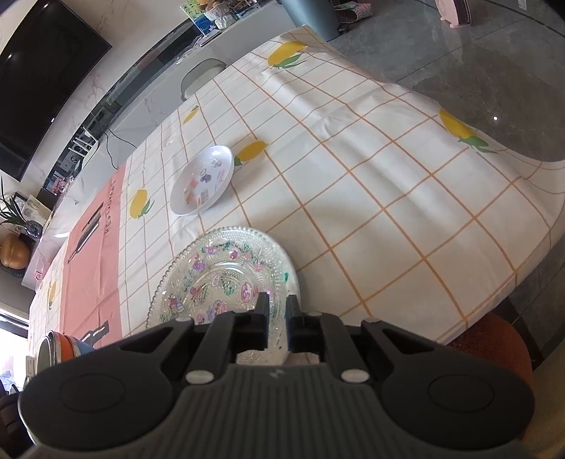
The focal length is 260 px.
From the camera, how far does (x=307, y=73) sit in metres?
0.303

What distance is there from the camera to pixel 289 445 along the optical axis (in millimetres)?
36

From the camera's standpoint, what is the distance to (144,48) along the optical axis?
3.655 ft

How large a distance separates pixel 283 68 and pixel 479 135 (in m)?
0.287

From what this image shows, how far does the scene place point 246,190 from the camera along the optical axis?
0.255 m

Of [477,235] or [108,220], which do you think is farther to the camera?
[108,220]

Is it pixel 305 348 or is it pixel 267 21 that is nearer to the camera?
pixel 305 348

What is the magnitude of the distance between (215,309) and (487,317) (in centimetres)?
19.8

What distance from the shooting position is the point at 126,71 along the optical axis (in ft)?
3.840

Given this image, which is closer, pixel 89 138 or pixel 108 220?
pixel 108 220

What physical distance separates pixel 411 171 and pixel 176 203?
0.246 metres

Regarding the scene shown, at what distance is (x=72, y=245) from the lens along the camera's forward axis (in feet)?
1.634

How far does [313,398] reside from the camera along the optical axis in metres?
0.049

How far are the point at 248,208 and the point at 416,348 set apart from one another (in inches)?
7.79

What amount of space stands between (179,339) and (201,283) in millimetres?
150

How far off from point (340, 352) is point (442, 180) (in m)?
0.157

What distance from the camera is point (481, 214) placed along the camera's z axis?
13.7cm

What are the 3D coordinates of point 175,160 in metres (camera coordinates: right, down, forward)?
(-0.154, -0.116, 0.365)

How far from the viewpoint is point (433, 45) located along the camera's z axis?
73.6 centimetres

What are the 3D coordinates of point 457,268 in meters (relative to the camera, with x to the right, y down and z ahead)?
(0.109, 0.019, 0.134)

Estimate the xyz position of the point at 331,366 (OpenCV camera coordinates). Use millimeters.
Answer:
(14, 32, 60)

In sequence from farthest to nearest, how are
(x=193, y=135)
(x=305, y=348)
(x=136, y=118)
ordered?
(x=136, y=118) > (x=193, y=135) > (x=305, y=348)

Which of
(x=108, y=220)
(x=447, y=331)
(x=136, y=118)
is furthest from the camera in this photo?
(x=136, y=118)
